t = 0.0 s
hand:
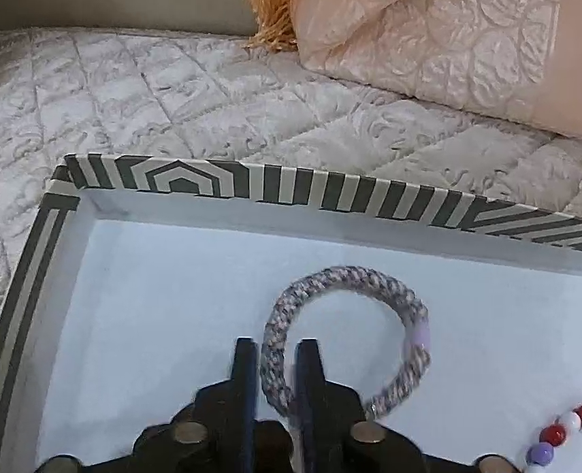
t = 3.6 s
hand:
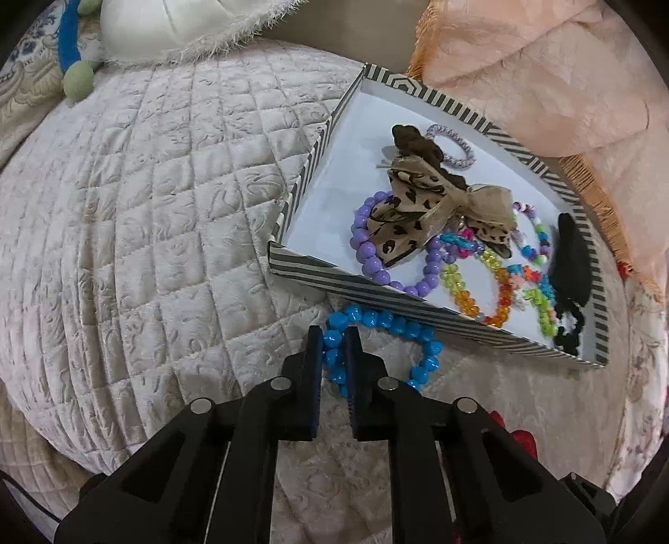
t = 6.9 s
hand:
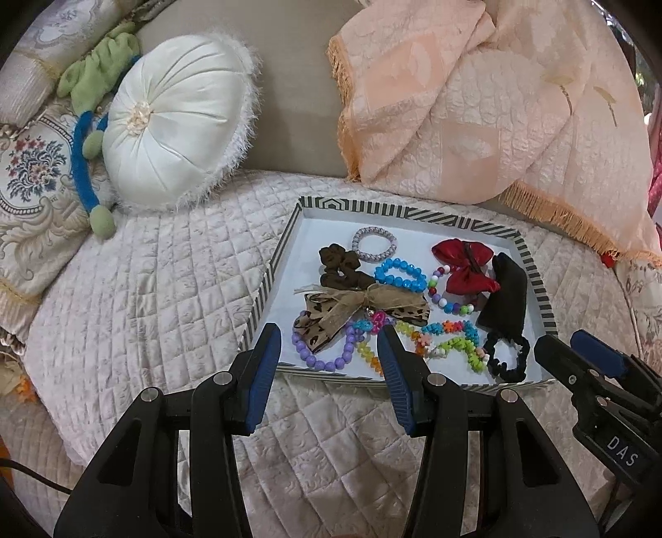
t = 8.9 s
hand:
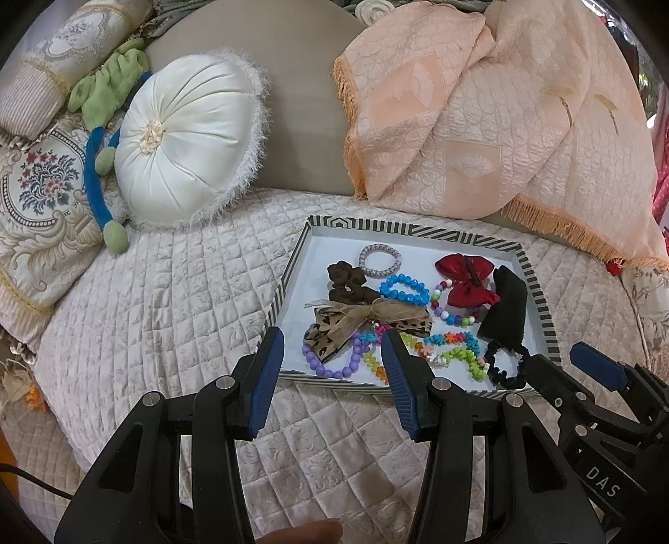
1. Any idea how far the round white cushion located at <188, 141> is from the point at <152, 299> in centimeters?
26.1cm
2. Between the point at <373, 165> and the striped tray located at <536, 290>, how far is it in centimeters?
32.3cm
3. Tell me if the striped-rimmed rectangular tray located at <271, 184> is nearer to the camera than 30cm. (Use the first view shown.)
yes
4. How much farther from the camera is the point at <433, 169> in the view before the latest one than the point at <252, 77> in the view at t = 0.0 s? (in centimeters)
15.0cm
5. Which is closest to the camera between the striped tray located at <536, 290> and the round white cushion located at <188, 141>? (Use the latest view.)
the striped tray
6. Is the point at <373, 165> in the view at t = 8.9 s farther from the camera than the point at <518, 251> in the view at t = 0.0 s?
yes
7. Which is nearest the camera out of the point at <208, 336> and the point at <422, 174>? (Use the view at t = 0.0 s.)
the point at <208, 336>
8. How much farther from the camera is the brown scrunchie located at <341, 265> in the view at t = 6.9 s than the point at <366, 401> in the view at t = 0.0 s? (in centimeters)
13.9cm
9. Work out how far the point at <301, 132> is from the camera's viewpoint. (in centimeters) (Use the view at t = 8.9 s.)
44.7cm
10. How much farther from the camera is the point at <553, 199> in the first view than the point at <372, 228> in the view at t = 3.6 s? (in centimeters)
4.8cm
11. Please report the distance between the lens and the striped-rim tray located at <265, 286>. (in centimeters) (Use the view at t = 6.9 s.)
24.9cm
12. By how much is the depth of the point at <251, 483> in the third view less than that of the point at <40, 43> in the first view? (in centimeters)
9.7cm
